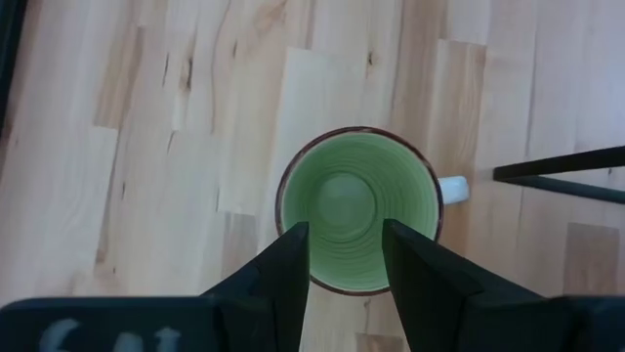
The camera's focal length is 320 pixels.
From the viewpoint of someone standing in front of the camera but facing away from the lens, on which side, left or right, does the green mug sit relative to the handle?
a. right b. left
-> b.
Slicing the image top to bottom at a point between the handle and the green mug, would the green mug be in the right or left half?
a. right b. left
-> b.
